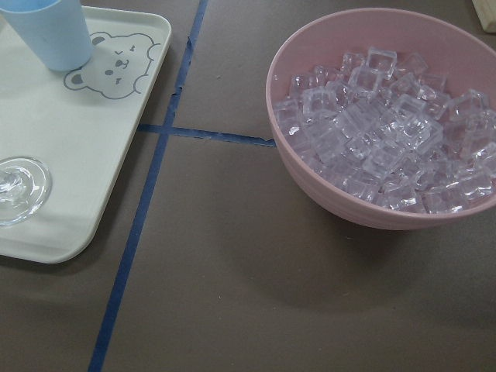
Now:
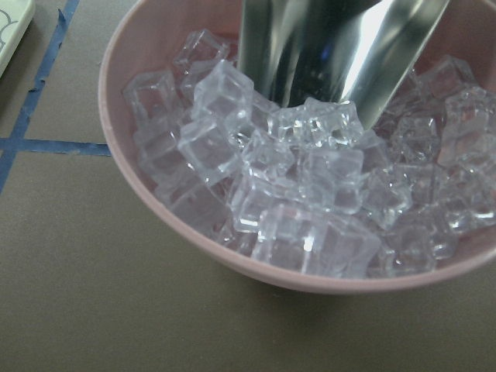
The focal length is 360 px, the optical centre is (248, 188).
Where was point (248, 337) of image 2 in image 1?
[329, 261]
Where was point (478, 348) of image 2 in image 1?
[482, 279]
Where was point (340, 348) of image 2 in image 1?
[389, 272]
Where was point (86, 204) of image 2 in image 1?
[218, 172]
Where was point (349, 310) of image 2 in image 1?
[396, 250]
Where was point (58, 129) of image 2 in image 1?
[195, 121]
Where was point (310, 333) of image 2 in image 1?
[370, 262]
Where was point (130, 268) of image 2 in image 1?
[250, 214]
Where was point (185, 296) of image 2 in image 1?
[287, 233]
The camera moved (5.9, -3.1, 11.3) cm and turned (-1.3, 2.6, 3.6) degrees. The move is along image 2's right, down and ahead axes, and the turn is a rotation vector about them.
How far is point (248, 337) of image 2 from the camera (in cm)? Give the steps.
Same point in image 1: (329, 261)
Lens distortion: small
With the camera's turn undone = (329, 261) rotated by (1.3, -2.6, -3.6) degrees = (316, 247)
Parallax in y = 247 - 337 = -90 px
Pixels from centre = 247 - 188 = 59 px
Depth = (focal length · move down - pixels from centre · move ahead) / parallax = (360 · (-3.1) - 59 · 11.3) / (-90) = (-1116 - 666.7) / (-90) = -1782.7 / (-90) = 19.8 cm
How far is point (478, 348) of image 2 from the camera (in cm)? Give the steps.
Same point in image 1: (482, 279)
Lens distortion: small
With the camera's turn undone = (482, 279) rotated by (1.3, -2.6, -3.6) degrees = (463, 254)
Parallax in y = 254 - 348 = -94 px
Pixels from centre = 254 - 188 = 66 px
Depth = (focal length · move down - pixels from centre · move ahead) / parallax = (360 · (-3.1) - 66 · 11.3) / (-94) = (-1116 - 745.8) / (-94) = -1861.8 / (-94) = 19.8 cm
